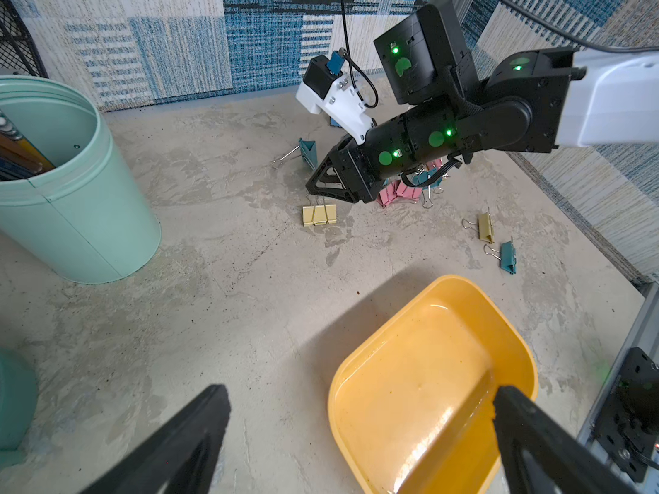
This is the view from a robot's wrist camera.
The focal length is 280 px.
### 7 cm forward along the gripper axis — would that still leave it short of the mint-green pen cup near (x=77, y=214)? Format: JSON
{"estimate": true}

### 16 cm forward along the gripper axis — would that still leave it short of the yellow clip near (x=317, y=214)? Format: JSON
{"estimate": true}

### Move the jaws to point at the mint-green pen cup near (x=77, y=214): how far each way in cm? Format: JSON Use signs: + is right and up.
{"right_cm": -22.2, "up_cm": 0.8}

### Is the yellow clip near (x=317, y=214) sitting left or right of the fingertips? Format: JSON
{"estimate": "left"}

